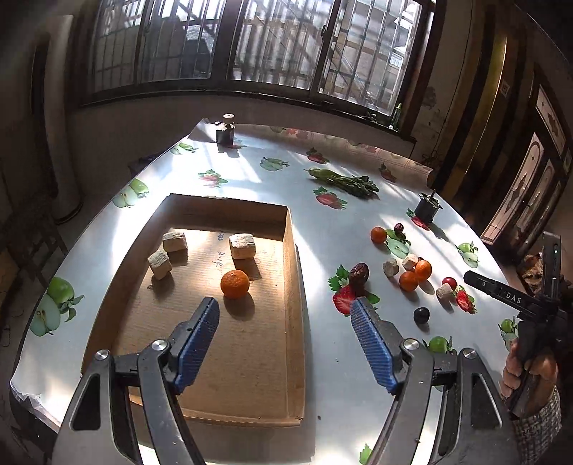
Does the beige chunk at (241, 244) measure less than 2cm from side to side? No.
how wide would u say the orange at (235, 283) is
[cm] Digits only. 3.3
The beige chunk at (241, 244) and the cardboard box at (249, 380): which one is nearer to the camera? cardboard box
